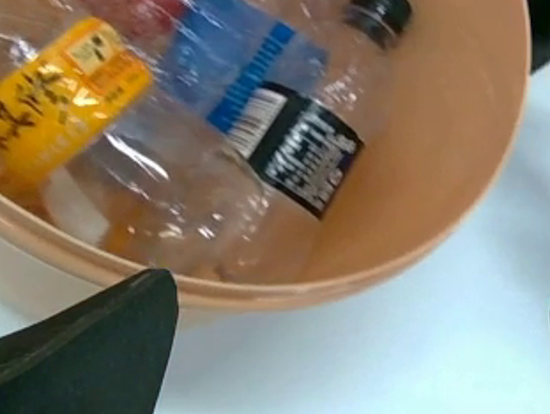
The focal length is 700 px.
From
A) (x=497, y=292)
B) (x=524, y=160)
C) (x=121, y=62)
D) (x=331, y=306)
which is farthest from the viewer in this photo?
(x=524, y=160)

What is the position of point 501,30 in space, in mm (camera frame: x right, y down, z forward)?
(95, -74, 281)

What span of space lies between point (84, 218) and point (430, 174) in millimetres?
132

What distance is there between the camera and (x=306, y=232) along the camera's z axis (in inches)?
11.94

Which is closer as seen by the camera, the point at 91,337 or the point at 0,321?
the point at 91,337

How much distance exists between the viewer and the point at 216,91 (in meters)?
0.318

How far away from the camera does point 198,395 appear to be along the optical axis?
0.427 m

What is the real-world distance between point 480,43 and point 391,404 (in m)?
0.273

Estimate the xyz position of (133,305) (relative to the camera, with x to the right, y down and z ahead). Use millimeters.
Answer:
(-25, 18, 131)

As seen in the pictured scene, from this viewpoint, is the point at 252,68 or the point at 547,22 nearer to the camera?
the point at 252,68

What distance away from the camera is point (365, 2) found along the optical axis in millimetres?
320

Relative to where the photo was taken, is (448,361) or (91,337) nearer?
(91,337)

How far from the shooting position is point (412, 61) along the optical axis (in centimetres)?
32.1

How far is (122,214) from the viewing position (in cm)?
25.1

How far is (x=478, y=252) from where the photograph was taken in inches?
20.85

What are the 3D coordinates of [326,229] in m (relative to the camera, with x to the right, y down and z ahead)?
(0.023, 0.010, 0.309)

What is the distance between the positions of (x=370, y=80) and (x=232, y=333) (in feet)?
0.660

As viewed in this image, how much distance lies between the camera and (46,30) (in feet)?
0.722

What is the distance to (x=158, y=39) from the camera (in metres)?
0.319

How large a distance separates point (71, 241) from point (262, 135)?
0.427 ft

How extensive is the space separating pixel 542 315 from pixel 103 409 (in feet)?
1.594

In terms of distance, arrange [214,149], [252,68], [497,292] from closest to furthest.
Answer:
[214,149] → [252,68] → [497,292]

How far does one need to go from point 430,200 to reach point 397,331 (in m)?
0.241
